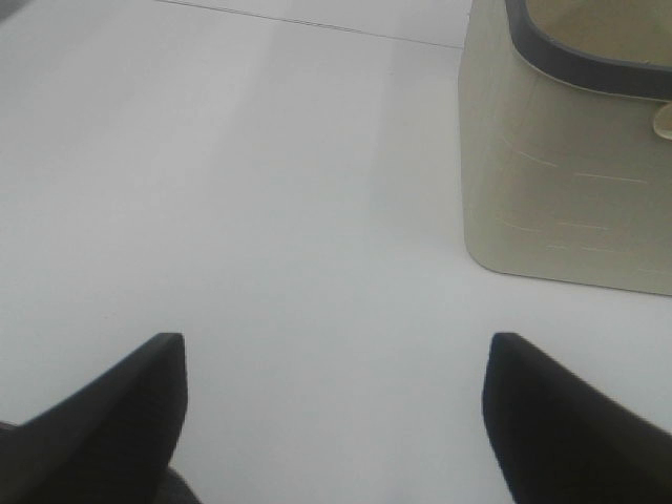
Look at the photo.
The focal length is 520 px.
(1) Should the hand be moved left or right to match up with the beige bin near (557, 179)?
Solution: right
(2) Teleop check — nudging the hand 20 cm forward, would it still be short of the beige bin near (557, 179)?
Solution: yes
